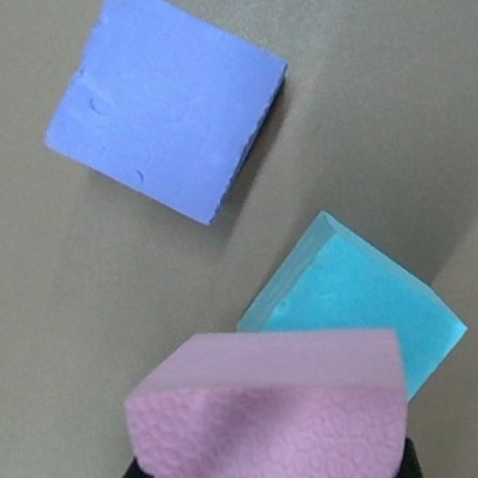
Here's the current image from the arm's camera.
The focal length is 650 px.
Is it correct to say that the pink block near (270, 433) sits nearer to the camera than the light blue block near (337, 283)?
yes
Reading across the image the way English is read, which one comes earlier, the pink block near (270, 433) or the purple block near (167, 104)?
the purple block
Sliding the pink block near (270, 433) away from the purple block near (167, 104)? Push it right or left, as the camera sees it?
right
Which of the light blue block near (337, 283) or the purple block near (167, 104) survives longer if the picture is cropped downward from its top?
the light blue block
If the light blue block near (337, 283) and the pink block near (270, 433) swapped places, would the light blue block near (337, 283) look smaller to the camera afterward?
no
